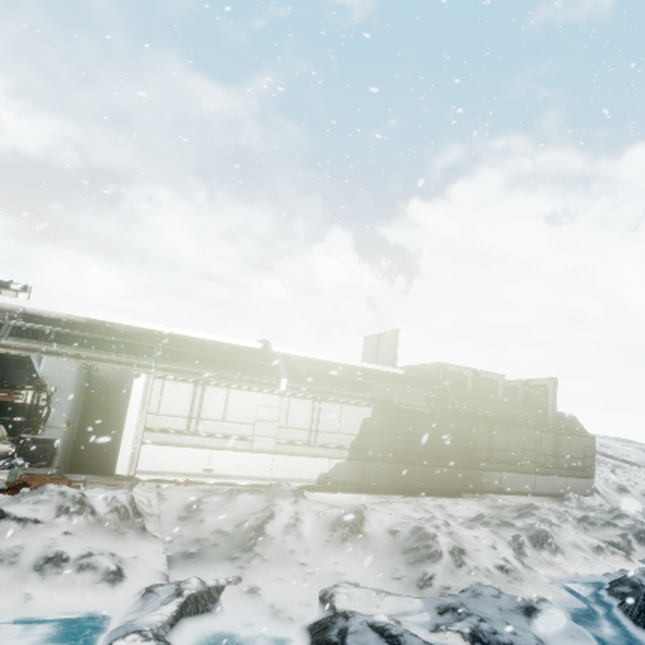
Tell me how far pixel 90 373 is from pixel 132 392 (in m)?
1.12

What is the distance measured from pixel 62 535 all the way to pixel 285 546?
396cm

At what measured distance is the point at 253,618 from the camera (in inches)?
292

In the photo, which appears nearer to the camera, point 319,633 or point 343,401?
point 319,633

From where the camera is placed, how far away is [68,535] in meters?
8.78

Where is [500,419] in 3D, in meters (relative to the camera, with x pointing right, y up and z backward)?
(7.14, -3.97, -18.30)

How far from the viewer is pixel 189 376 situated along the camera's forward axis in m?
14.1

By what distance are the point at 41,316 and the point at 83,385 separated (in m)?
3.55

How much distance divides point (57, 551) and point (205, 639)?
2981mm

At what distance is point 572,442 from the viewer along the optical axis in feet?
62.8

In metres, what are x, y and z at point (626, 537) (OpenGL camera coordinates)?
(9.34, -6.69, -13.59)

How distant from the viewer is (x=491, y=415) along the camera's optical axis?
1690 centimetres

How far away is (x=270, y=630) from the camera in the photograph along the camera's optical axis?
7095 mm

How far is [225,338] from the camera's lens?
17455 millimetres

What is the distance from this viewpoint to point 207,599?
7571mm

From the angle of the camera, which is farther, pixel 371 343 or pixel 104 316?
pixel 371 343

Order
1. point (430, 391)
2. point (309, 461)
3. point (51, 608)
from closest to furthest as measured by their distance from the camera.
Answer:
point (51, 608)
point (309, 461)
point (430, 391)

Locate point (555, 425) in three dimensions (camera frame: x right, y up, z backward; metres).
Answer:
(9.98, -4.50, -19.32)

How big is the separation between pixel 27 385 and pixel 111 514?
12387 millimetres

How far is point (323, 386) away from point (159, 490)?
18.9ft

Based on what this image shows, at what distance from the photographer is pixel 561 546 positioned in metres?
12.3

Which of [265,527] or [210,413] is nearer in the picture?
[265,527]

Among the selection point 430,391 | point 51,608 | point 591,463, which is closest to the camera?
point 51,608
